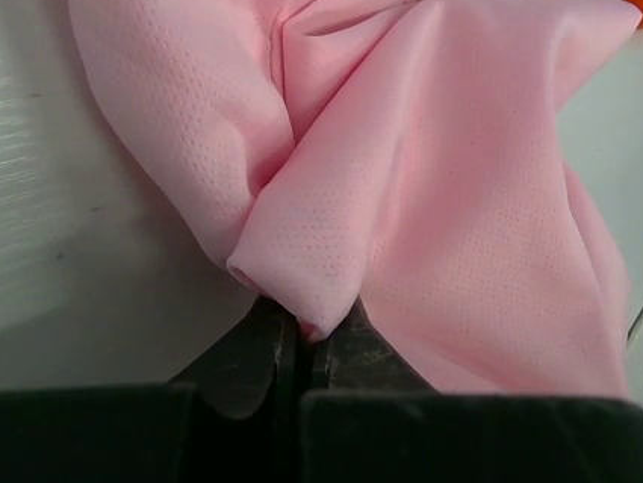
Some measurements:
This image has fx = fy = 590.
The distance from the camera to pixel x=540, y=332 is 156 mm.
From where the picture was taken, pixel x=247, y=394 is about 74 mm away.
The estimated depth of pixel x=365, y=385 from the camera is 78 mm.
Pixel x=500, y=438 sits 32 mm from the camera.
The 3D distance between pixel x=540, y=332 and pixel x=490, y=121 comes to 57 mm.
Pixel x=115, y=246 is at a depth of 123 mm.
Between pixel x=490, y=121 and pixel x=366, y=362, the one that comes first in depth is pixel x=366, y=362.
